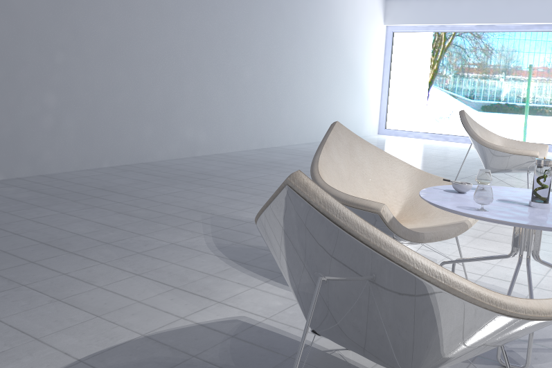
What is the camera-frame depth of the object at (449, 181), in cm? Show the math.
Edge pixels: (442, 179), (469, 183)
True size across the view ≈ 11.6 cm
Size in the image = √((469 - 442)² + (183 - 179)²) = 27 px
Focal length ≈ 610 px
Depth = focal length · true size / size in the image = 610 · 11.6 / 27 = 262.1 cm
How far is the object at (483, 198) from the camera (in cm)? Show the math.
Edge pixels: (483, 184), (483, 210)
True size across the view ≈ 9.4 cm
Size in the image = 210 - 184 = 26 px
Depth = focal length · true size / size in the image = 610 · 9.4 / 26 = 220.5 cm
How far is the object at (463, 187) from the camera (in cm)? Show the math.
Edge pixels: (451, 184), (472, 186)
True size across the view ≈ 8.8 cm
Size in the image = √((472 - 451)² + (186 - 184)²) = 21 px
Depth = focal length · true size / size in the image = 610 · 8.8 / 21 = 255.6 cm
